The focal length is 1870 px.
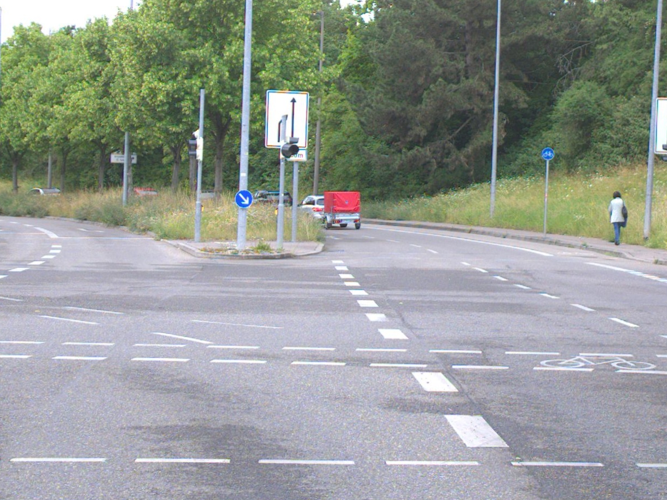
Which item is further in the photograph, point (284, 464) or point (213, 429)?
point (213, 429)

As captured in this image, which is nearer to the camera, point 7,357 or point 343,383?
point 343,383

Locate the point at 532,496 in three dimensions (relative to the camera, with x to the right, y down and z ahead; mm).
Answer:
(983, 1213, 9299)

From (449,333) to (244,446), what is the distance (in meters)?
9.53

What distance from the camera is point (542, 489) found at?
376 inches

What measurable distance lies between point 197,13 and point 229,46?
196 centimetres

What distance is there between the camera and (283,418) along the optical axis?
12366 millimetres

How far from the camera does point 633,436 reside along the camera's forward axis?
460 inches

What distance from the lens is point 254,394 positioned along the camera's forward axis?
13.7 meters

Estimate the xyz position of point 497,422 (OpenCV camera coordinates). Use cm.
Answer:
(107, 112, 1228)

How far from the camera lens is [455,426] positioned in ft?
39.3

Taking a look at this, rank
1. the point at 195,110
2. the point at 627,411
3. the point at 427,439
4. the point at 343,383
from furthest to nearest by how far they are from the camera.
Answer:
the point at 195,110
the point at 343,383
the point at 627,411
the point at 427,439

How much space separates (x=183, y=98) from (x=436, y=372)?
4532cm

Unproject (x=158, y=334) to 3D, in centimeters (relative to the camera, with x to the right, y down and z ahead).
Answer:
(-182, 87, 1956)

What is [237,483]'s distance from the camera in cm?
959

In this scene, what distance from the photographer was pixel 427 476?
9936 mm

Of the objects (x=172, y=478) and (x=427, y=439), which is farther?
(x=427, y=439)

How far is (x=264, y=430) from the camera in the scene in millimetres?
11707

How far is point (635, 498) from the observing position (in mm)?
9345

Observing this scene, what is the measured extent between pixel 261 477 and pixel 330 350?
8003mm

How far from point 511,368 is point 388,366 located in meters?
1.08

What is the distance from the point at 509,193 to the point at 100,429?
68725 millimetres

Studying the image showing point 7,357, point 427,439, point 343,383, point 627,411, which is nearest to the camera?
point 427,439
